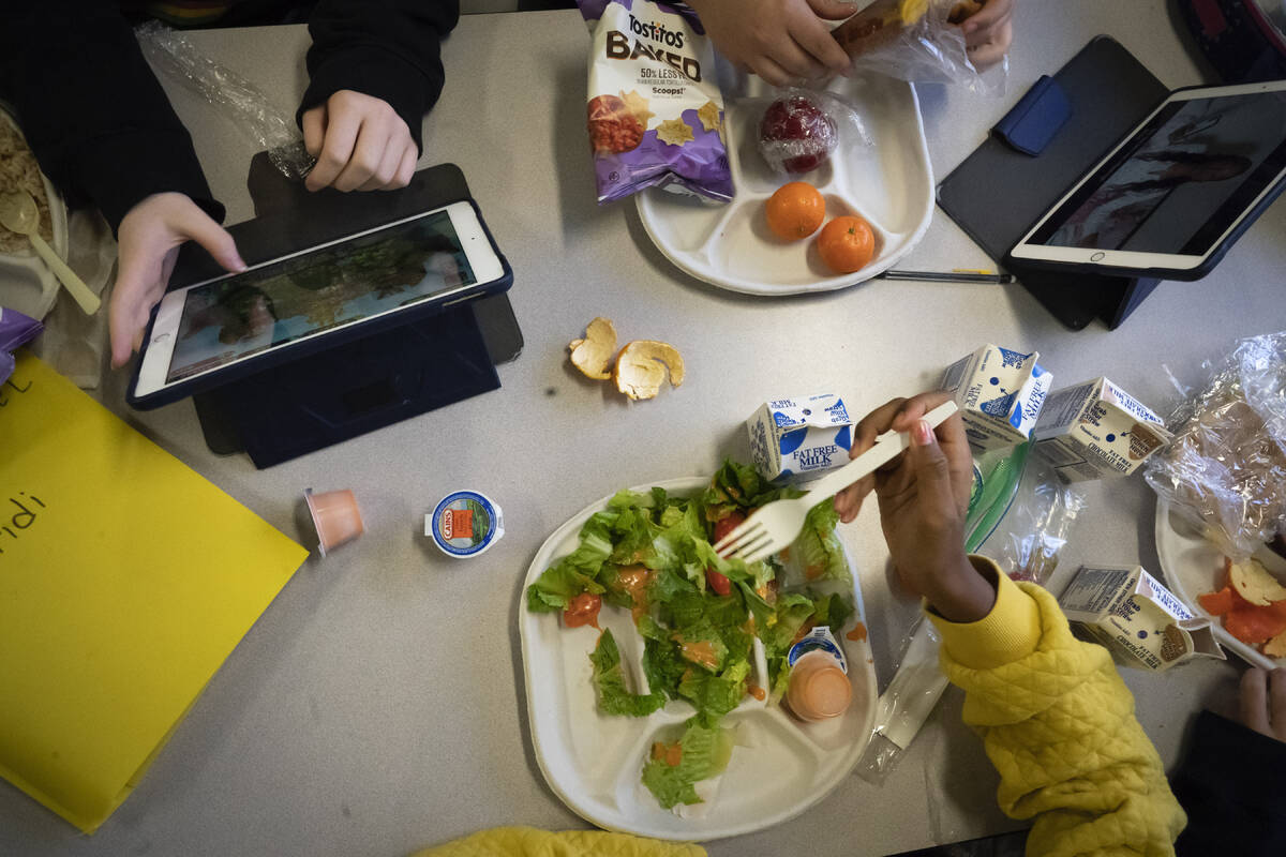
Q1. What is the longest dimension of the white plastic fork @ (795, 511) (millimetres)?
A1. I'd say 164 millimetres.

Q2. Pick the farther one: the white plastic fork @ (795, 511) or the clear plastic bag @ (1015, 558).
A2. The clear plastic bag.

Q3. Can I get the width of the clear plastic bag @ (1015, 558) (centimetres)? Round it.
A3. I'd say 9 centimetres.

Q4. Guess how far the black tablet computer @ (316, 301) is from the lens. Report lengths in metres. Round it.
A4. Looks like 0.52 metres.

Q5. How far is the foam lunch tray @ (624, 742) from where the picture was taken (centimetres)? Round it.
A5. That's 55 centimetres.

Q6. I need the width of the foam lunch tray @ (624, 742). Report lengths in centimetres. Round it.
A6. roughly 21 centimetres

